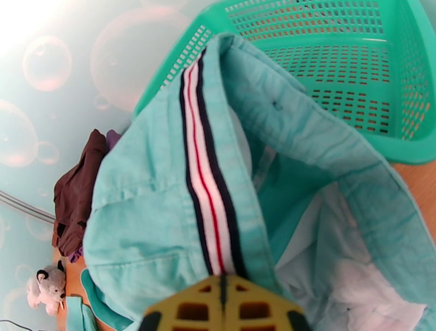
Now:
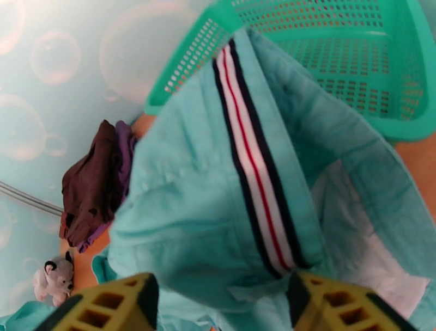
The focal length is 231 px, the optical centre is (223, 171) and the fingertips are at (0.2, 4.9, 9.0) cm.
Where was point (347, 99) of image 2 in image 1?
[345, 111]
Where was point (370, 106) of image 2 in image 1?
[370, 119]
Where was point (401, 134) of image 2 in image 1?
[405, 156]
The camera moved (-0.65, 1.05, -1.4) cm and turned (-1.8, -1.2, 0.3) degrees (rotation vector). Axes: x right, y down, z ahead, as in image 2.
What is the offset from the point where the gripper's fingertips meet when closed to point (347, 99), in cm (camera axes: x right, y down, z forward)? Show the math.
In image 1: (345, 111)
Lens distortion: small
With the camera's turn undone = (345, 111) rotated by (1.8, 1.2, -0.3) degrees = (352, 102)
Parallax in x = 352 - 347 = 5 px, too small to triangulate
Depth ≈ 23.2 cm
Right of the camera ≈ 14.6 cm
Down from the camera ≈ -8.4 cm
From the fingertips = (right, down, depth) - fingertips = (14.6, -8.4, 23.2) - (0.2, 4.9, 9.0) = (14.4, -13.3, 14.2) cm
Between the fingers? no
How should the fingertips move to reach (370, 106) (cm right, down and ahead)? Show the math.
In image 1: (370, 119)
Lens distortion: small
With the camera's turn undone = (370, 119) rotated by (1.8, 1.2, -0.3) degrees = (378, 110)
Parallax in x = 378 - 370 = 8 px, too small to triangulate
Depth ≈ 21.1 cm
Right of the camera ≈ 16.7 cm
Down from the camera ≈ -7.3 cm
From the fingertips = (right, down, depth) - fingertips = (16.7, -7.3, 21.1) - (0.2, 4.9, 9.0) = (16.5, -12.2, 12.1) cm
Between the fingers? no
